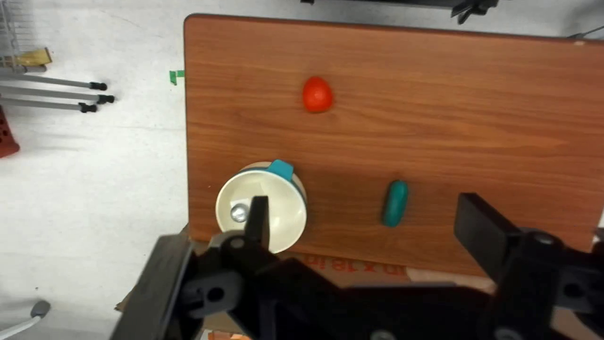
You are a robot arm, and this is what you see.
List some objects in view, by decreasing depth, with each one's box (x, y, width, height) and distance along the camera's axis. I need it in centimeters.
1. yellow brush: [17, 48, 35, 18], 120.5 cm
2. white pot: [215, 160, 92, 93], 45.4 cm
3. red tomato: [302, 76, 31, 36], 43.7 cm

